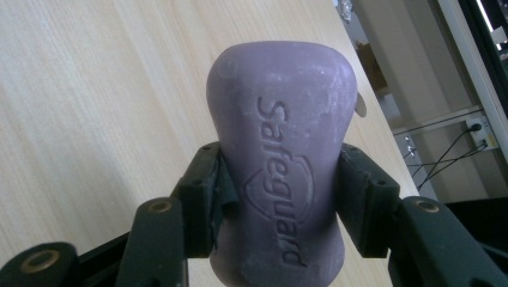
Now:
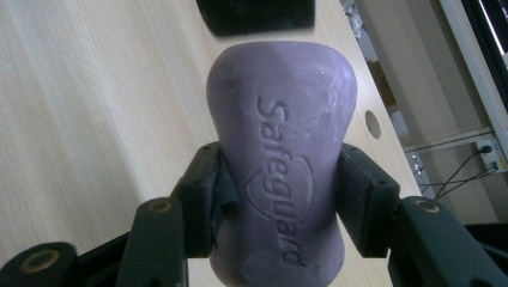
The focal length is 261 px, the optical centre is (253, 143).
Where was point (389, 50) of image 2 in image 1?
[379, 32]
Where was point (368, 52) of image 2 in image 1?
[358, 35]
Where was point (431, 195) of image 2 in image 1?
[424, 175]
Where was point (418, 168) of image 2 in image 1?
[411, 149]
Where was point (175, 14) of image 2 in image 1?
out of view
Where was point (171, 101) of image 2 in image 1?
[146, 91]
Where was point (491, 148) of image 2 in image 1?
[481, 126]
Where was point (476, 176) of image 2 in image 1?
[466, 154]
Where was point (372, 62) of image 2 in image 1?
[362, 45]
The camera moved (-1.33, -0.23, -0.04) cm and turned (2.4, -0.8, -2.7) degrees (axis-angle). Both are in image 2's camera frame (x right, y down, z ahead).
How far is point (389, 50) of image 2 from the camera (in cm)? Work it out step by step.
Match in image 1: (379, 32)
Lens distortion: small
Without the rotation = (379, 32) rotated by (-2.4, 0.8, 2.7) degrees = (386, 50)
Disparity in x = 386 − 389 = -3 px, too small to triangulate
Depth ≈ 114.0 cm
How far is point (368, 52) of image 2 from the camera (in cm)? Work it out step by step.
Match in image 1: (358, 35)
Lens distortion: small
Without the rotation = (358, 35) rotated by (-2.4, 0.8, 2.7) degrees = (365, 52)
Disparity in x = 365 − 368 = -3 px, too small to triangulate
Depth ≈ 133.1 cm
